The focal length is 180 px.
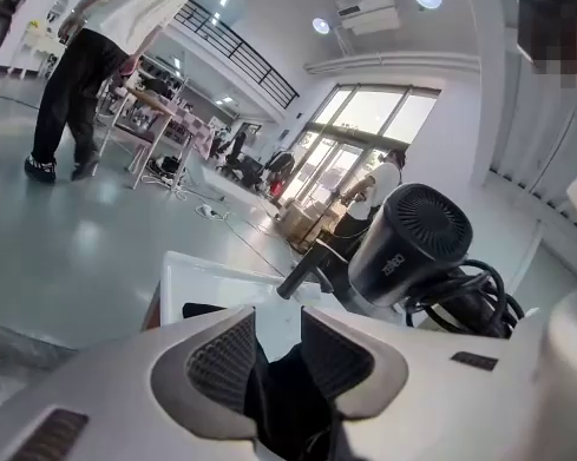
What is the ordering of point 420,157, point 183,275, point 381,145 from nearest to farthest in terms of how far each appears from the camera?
point 183,275
point 420,157
point 381,145

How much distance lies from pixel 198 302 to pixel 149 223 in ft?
3.56

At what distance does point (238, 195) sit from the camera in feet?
10.99

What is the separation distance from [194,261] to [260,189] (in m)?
4.89

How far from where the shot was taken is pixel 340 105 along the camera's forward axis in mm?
4498

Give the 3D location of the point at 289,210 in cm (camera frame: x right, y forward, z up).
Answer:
(2.2, 330.4, 37.6)

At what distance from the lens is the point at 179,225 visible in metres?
1.25

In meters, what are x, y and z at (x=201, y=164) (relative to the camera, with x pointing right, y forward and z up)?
(-1.932, 3.519, 1.448)

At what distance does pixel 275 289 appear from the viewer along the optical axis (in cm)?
46.3

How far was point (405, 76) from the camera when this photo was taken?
2944mm

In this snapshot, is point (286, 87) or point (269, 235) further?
point (286, 87)

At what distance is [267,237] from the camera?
242.5 centimetres

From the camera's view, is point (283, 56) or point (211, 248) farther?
point (283, 56)

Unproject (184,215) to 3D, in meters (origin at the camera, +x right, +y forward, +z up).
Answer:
(-0.911, 1.420, 0.126)

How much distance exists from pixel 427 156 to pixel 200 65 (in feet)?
21.20

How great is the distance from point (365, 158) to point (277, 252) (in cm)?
298.8

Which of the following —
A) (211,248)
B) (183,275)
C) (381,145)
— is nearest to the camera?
(183,275)

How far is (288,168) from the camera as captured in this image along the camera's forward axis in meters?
4.60

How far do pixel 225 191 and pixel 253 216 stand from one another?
2.354 ft

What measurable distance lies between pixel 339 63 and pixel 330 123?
2.04 m

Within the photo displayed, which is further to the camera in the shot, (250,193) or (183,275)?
(250,193)

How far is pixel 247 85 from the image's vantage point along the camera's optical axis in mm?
4469

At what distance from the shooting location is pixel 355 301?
209.6 centimetres
